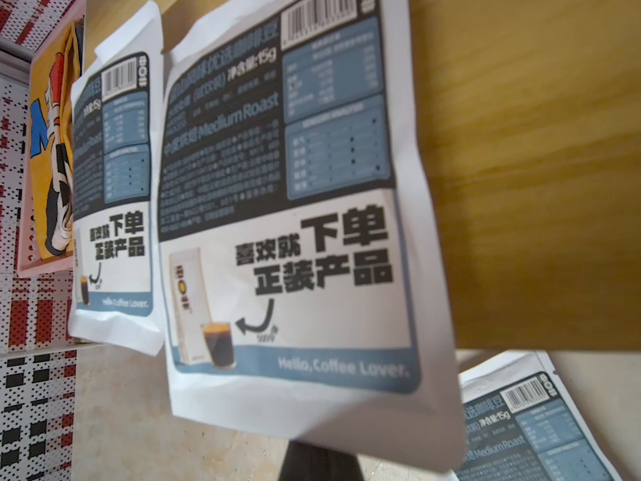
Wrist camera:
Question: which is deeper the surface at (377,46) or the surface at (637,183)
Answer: the surface at (377,46)

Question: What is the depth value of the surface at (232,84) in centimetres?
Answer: 10.5 cm

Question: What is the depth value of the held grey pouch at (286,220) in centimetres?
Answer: 8.8 cm

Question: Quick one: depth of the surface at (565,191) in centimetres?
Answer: 6.6 cm

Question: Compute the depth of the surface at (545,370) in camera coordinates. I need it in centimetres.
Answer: 18.6 cm

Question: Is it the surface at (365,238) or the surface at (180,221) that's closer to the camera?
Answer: the surface at (365,238)

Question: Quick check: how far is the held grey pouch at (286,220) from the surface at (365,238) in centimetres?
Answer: 2.3 cm

